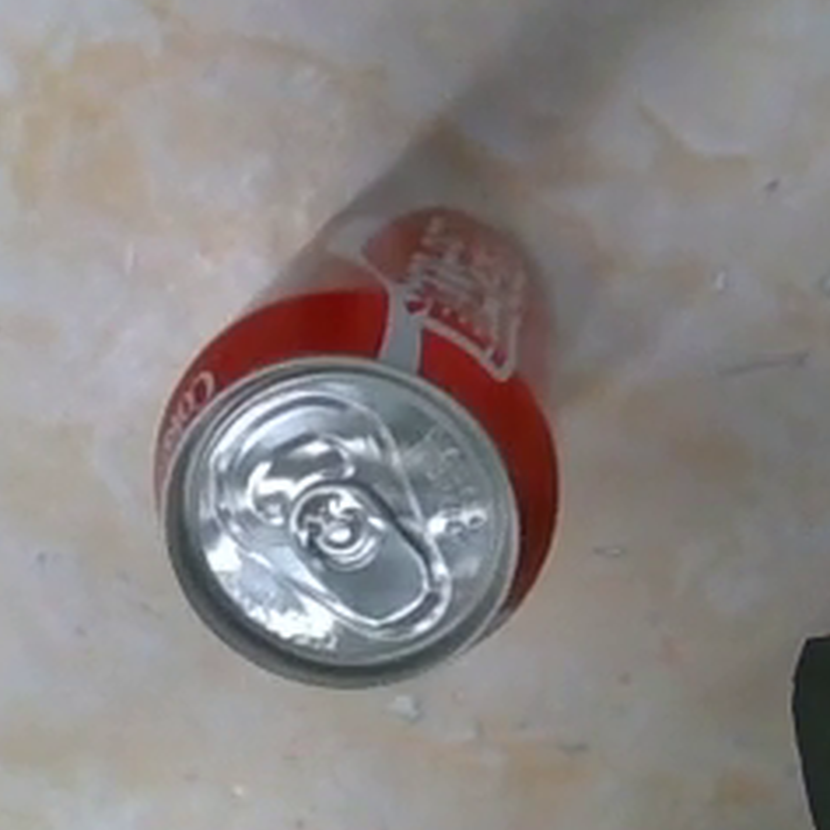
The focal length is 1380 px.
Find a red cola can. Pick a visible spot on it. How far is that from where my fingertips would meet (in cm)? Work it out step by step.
Where the fingertips would meet: at (388, 632), depth ≈ 14.9 cm
Red cola can: at (358, 450), depth ≈ 20.1 cm
Ahead = object depth - fingertip depth = 20.1 - 14.9 = 5.2 cm
Right of the fingertips ≈ -0.6 cm
Down from the fingertips ≈ -2.0 cm
Straight-line distance = sqrt(ahead^2 + right^2 + down^2) = sqrt(5.2^2 + (-0.6)^2 + (-2.0)^2) = 5.6 cm
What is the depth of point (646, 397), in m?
0.314
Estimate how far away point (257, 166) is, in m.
0.305
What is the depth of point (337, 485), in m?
0.202
